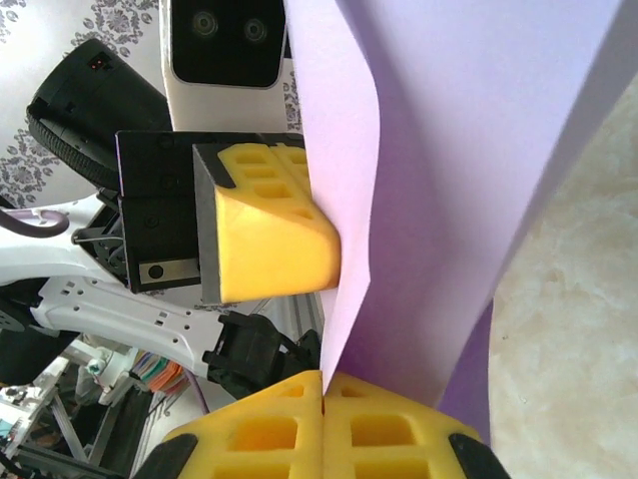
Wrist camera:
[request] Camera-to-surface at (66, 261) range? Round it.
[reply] 31 centimeters
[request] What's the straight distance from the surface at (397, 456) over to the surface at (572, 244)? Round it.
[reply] 36 centimeters
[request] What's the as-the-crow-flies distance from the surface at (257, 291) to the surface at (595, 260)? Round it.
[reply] 32 centimeters
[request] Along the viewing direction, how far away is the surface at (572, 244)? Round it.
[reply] 35 centimeters
